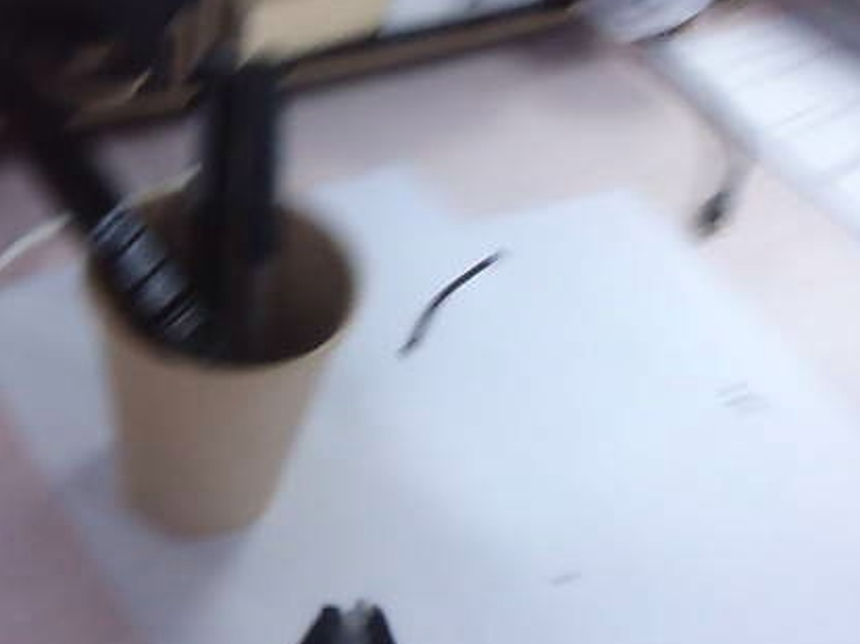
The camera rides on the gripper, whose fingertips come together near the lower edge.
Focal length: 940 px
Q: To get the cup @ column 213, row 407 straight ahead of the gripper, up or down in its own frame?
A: down
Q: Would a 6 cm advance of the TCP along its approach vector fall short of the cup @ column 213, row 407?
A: yes
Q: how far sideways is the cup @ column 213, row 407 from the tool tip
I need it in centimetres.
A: left 5.4 cm
